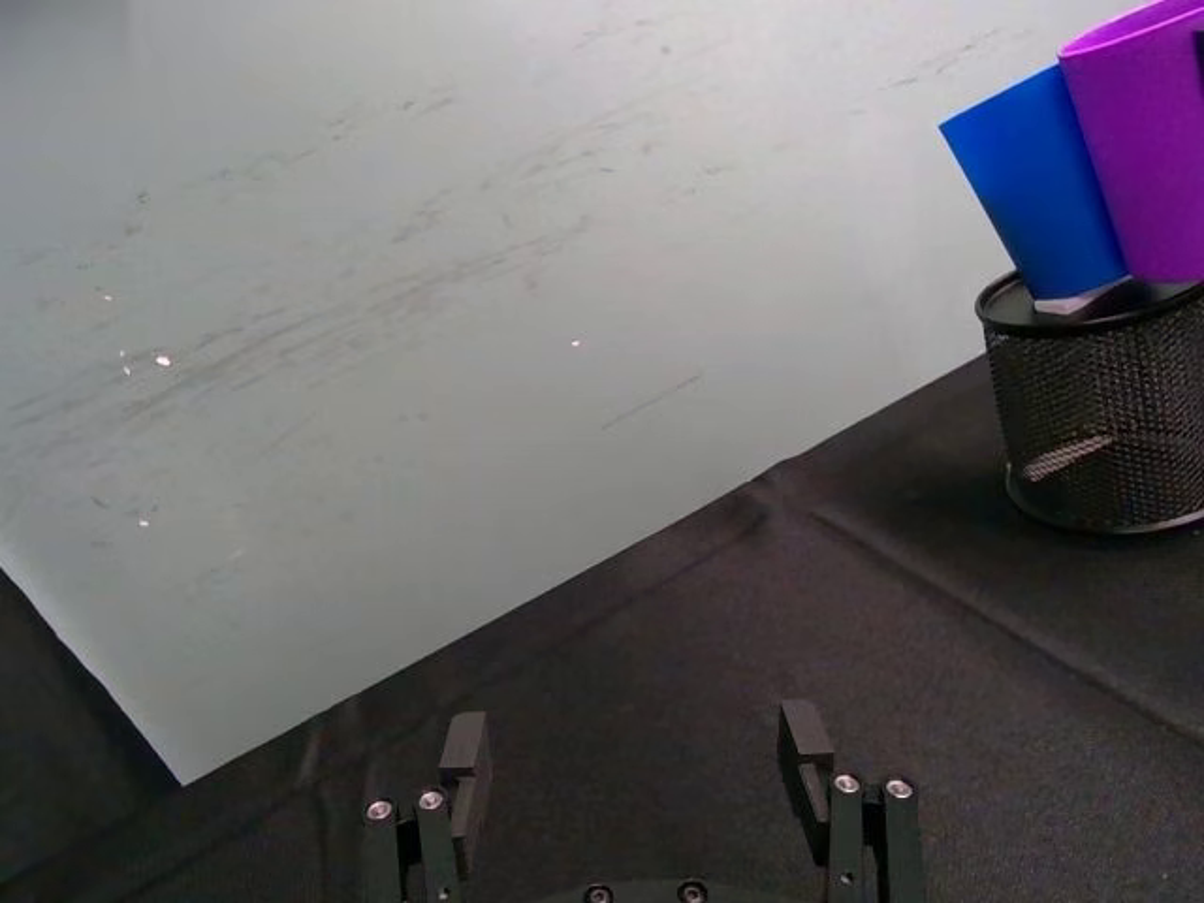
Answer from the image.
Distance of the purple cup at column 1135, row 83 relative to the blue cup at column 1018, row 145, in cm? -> 3.5 cm
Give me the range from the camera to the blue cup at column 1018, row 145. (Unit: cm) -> 25.8 cm
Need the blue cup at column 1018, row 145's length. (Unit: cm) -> 8.1 cm
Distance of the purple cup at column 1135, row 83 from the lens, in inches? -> 9.1 in
